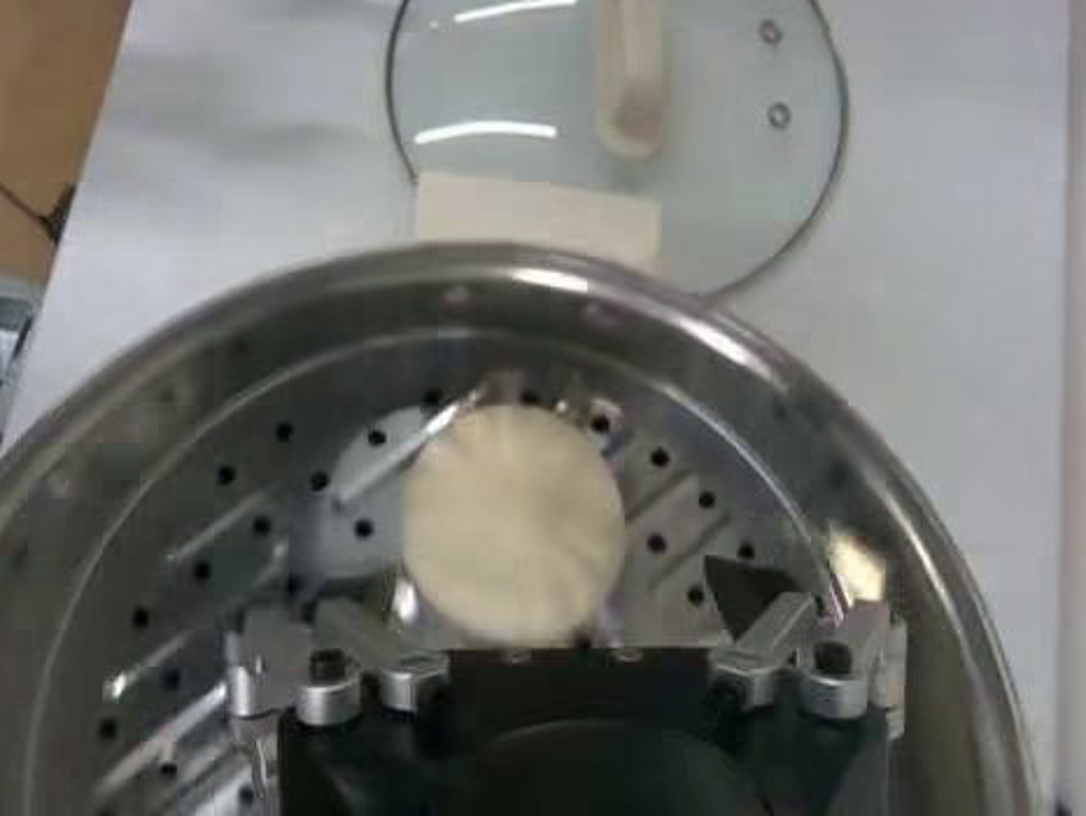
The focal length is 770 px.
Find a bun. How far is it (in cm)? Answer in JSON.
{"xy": [509, 542], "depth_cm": 22.6}
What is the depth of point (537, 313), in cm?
24.8
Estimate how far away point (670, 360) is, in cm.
24.9
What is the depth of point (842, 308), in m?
0.45
